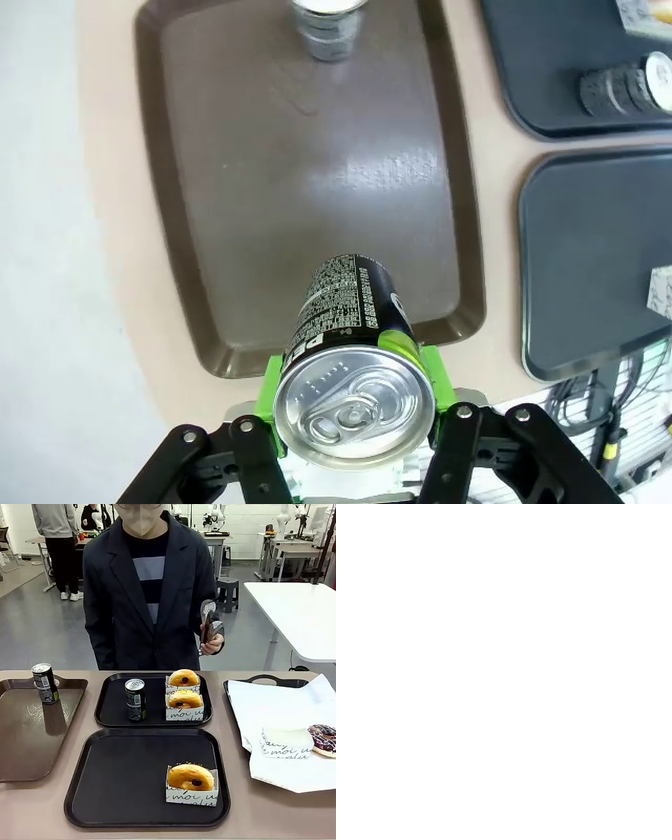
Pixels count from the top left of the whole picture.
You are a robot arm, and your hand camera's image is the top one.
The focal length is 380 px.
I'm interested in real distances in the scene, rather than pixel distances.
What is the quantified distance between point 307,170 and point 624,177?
35.5 cm

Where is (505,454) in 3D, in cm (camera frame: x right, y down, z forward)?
(4.8, 5.6, 9.1)

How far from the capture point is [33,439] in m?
0.451

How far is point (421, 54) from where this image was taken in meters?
0.312

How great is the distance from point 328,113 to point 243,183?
0.101m

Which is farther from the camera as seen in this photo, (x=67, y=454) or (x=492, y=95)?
(x=67, y=454)

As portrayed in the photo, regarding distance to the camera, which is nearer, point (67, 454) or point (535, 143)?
point (535, 143)

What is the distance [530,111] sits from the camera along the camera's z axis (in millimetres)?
326

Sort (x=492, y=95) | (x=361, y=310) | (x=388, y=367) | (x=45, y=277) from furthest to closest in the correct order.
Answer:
(x=45, y=277)
(x=492, y=95)
(x=361, y=310)
(x=388, y=367)

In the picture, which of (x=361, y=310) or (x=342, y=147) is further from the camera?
(x=342, y=147)

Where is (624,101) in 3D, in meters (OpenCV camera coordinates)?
(0.260, -0.141, 0.252)

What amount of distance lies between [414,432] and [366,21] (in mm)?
334

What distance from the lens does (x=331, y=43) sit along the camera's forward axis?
26.0cm

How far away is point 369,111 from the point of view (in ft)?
1.066

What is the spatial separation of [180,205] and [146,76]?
13.1cm

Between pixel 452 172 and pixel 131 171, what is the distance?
31.2 cm

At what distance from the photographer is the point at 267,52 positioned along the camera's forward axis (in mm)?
311

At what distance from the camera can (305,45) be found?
29.4 cm

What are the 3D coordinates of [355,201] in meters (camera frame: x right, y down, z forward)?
(0.018, -0.051, 0.345)

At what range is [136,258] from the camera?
1.182 ft

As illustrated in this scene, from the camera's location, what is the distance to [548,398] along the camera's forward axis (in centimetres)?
58.3

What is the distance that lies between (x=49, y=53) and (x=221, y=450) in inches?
18.23

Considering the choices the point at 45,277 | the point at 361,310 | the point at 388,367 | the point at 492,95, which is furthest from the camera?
the point at 45,277
